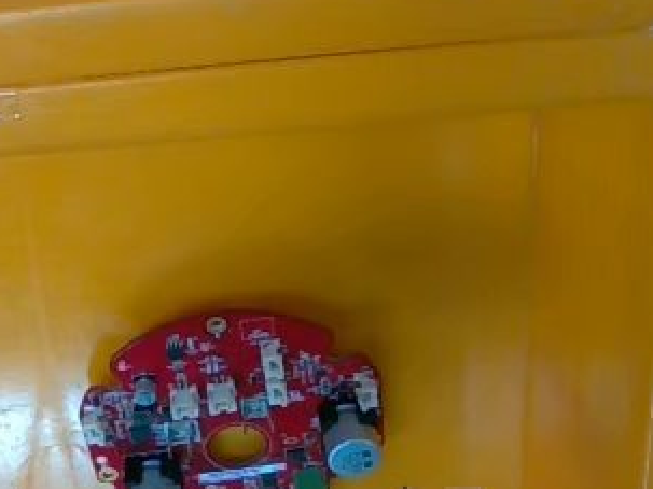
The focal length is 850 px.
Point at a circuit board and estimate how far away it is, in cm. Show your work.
Pixel: (175, 393)
Edges: (82, 417), (380, 417)
Span in the image = 380 - 82 = 298 px
Physical span ~ 8.9 cm
Depth = focal length * physical span / span in the image = 850 * 8.9 / 298 = 25.4 cm
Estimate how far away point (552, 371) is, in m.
0.248
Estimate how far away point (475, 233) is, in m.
0.250
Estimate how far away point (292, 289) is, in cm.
25.5
